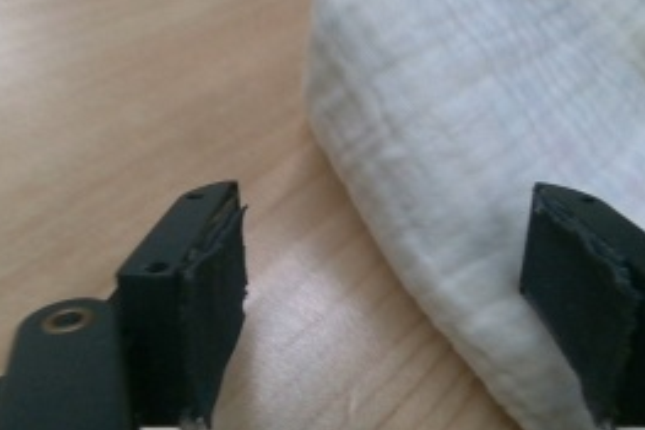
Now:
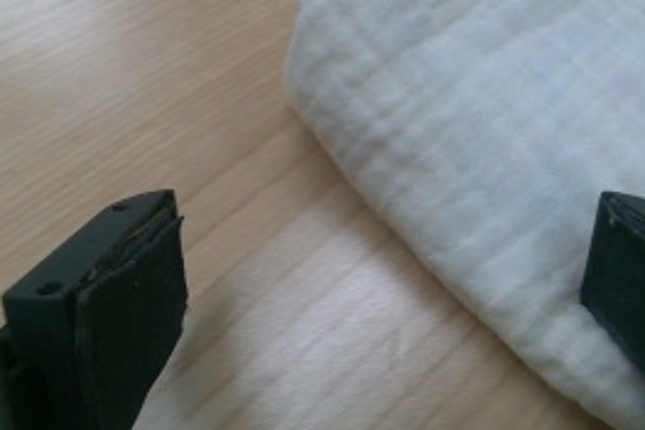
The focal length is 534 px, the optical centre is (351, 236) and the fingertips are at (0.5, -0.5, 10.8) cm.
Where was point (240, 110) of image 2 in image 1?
[198, 172]
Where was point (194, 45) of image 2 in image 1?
[152, 106]
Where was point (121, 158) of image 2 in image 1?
[76, 214]
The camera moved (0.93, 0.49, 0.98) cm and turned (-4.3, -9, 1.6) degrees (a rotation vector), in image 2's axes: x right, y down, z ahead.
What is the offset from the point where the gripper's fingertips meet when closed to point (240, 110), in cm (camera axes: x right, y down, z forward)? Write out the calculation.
Same point in image 1: (198, 172)
Lens distortion: small
Without the rotation = (198, 172) rotated by (4.3, 9, -1.6) degrees = (282, 137)
Disparity in x = 282 - 240 = 42 px
Pixels from centre = 282 - 351 = -69 px
Depth = (focal length · move right - pixels from centre · move ahead) / disparity = (534 · 0.93 - (-69) · 0.98) / 42 = (496.62 - (-67.62)) / 42 = 564.24 / 42 = 13.4 cm
Right of the camera = (x - centre x) · depth / focal length = (240 - 351) · 13.4 / 534 = -2.8 cm
Down from the camera = (y - centre y) · depth / focal length = (110 - 236) · 13.4 / 534 = -3.2 cm
Offset = (right, down, depth) - fingertips = (-2.8, -3.2, 13.4) - (0.5, -0.5, 10.8) = (-3.3, -2.7, 2.6) cm
Between the fingers? no
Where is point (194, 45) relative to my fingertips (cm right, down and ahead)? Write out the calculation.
Same point in image 1: (152, 106)
Lens distortion: small
Without the rotation = (152, 106) rotated by (4.3, 9, -1.6) degrees = (236, 74)
Disparity in x = 236 - 194 = 42 px
Pixels from centre = 236 - 351 = -115 px
Depth = (focal length · move right - pixels from centre · move ahead) / disparity = (534 · 0.93 - (-115) · 0.98) / 42 = (496.62 - (-112.7)) / 42 = 609.32 / 42 = 14.5 cm
Right of the camera = (x - centre x) · depth / focal length = (194 - 351) · 14.5 / 534 = -4.3 cm
Down from the camera = (y - centre y) · depth / focal length = (45 - 236) · 14.5 / 534 = -5.2 cm
Offset = (right, down, depth) - fingertips = (-4.3, -5.2, 14.5) - (0.5, -0.5, 10.8) = (-4.8, -4.7, 3.7) cm
Between the fingers? no
